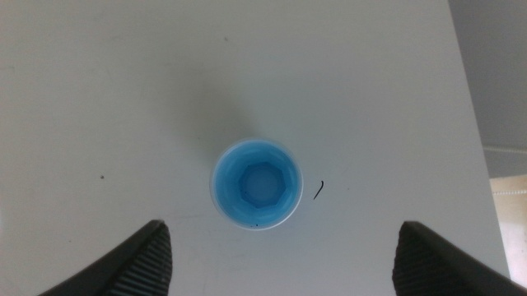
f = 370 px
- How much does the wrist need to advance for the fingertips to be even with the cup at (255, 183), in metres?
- ~0.234 metres.
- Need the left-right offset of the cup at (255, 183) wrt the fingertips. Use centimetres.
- 1.6 centimetres left.
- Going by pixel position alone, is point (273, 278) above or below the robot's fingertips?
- Below.
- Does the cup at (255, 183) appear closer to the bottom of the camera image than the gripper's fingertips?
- No.
